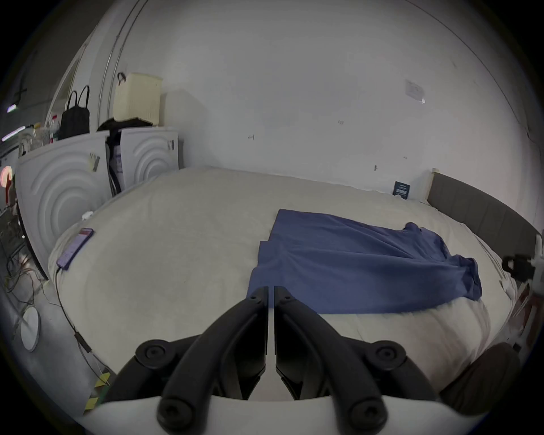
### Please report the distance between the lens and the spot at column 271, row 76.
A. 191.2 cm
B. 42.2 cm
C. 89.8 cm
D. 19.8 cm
C. 89.8 cm

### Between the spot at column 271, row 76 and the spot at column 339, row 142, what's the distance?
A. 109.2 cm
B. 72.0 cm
B. 72.0 cm

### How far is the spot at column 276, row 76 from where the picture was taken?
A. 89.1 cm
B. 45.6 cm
A. 89.1 cm

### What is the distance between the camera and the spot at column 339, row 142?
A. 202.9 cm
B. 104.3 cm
B. 104.3 cm

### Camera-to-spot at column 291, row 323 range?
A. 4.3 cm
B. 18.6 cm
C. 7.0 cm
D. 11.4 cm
C. 7.0 cm

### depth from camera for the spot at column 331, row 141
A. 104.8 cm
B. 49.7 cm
A. 104.8 cm

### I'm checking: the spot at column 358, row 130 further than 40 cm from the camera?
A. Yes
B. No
A. Yes

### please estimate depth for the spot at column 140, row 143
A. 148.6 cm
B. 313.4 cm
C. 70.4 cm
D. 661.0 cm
C. 70.4 cm

